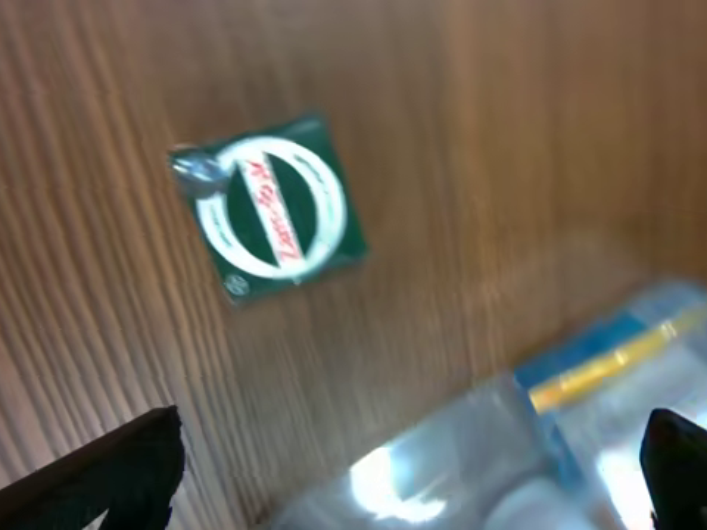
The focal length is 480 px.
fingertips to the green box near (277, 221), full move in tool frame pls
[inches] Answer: left by 2.1 in, up by 0.2 in and forward by 4.3 in
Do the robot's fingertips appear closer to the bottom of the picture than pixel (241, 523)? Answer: no
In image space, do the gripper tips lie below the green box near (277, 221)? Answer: yes
